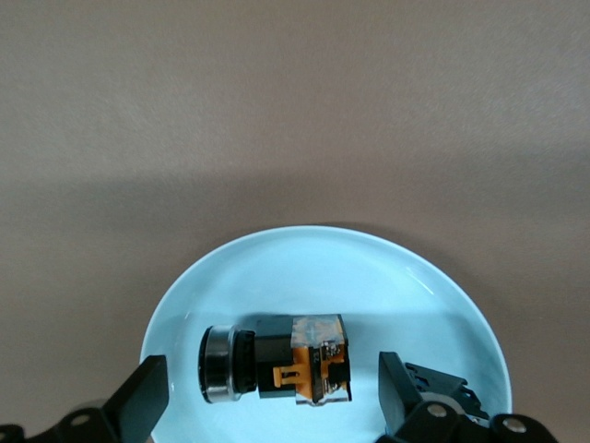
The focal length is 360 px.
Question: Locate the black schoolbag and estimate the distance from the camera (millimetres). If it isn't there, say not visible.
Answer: not visible

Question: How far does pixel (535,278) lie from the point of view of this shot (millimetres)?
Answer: Estimated at 164 mm.

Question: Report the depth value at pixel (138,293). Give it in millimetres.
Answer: Approximately 195 mm.

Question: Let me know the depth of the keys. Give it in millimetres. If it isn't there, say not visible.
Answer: not visible

